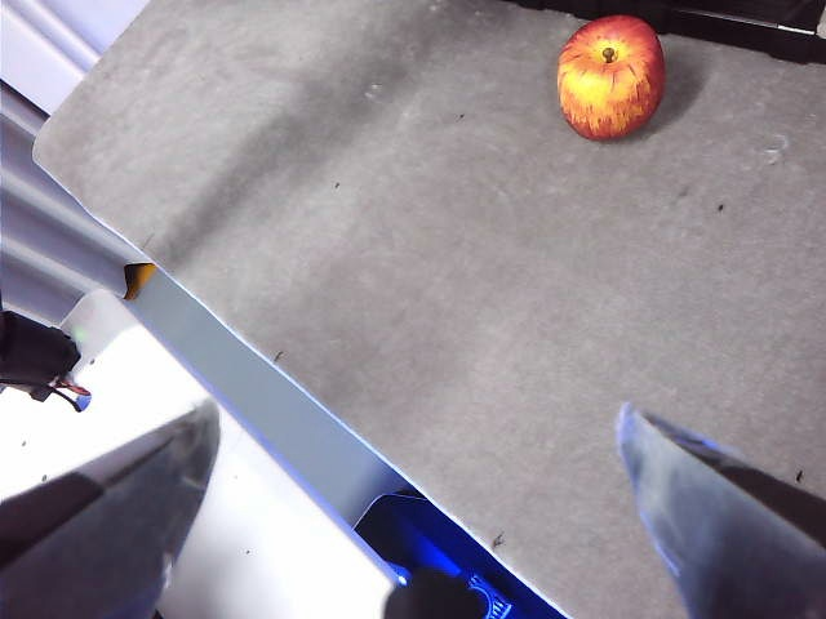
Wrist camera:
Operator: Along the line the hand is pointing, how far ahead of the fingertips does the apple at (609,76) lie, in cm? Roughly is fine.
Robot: Still 28 cm.
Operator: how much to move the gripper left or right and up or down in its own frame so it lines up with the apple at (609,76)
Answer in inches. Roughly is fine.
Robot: It's 5 in right and 3 in up.
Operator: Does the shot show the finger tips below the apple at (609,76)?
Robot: Yes.
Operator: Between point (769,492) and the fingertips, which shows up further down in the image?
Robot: In the image, point (769,492) appears further down.
